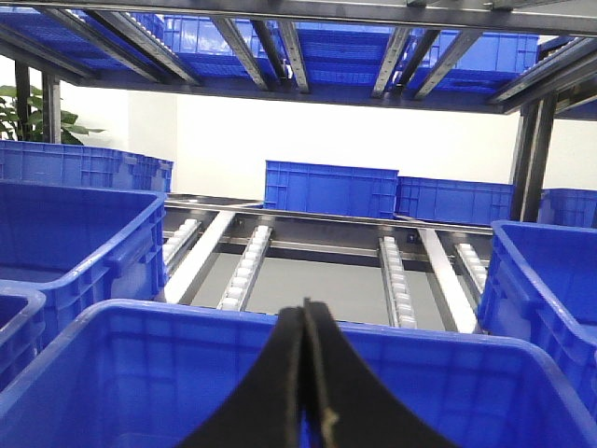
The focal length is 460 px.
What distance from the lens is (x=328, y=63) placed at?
1684mm

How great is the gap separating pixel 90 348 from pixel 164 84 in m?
1.789

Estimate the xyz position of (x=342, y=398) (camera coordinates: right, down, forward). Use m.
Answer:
(0.007, 0.029, 0.073)

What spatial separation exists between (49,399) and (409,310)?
0.582m

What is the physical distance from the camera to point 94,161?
1471 mm

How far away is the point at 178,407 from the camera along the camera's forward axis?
483 millimetres

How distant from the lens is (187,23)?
172.0cm

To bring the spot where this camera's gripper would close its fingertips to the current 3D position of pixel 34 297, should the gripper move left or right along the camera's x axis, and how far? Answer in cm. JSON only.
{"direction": "left", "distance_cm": 26.0}

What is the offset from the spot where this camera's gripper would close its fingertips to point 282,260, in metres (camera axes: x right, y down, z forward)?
(-0.036, 0.084, 1.003)

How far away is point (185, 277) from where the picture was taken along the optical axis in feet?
2.674

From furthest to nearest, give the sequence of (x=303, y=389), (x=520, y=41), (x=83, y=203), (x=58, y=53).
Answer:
(x=58, y=53) > (x=520, y=41) > (x=83, y=203) > (x=303, y=389)

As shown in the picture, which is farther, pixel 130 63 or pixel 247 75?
pixel 247 75

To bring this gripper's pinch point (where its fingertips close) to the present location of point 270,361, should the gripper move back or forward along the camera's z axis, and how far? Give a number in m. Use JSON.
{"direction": "back", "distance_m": 0.031}

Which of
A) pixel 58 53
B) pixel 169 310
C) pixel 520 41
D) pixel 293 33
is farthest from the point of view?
pixel 58 53

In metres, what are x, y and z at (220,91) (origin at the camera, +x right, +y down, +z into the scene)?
(-0.328, -0.536, 2.017)

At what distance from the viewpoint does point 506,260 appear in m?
0.639

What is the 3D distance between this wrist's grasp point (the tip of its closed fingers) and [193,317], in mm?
349

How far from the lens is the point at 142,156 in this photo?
176.4cm

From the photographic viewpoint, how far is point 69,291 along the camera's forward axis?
0.499 metres

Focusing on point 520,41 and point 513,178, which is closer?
point 520,41

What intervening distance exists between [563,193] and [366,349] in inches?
66.70

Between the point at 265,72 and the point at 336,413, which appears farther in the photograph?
the point at 265,72

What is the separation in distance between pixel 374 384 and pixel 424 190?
70.46 inches

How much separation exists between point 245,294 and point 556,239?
52.0cm

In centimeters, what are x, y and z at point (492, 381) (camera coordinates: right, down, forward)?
(18.6, 15.8, 43.8)

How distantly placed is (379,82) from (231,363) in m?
1.499

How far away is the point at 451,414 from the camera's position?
0.454 meters
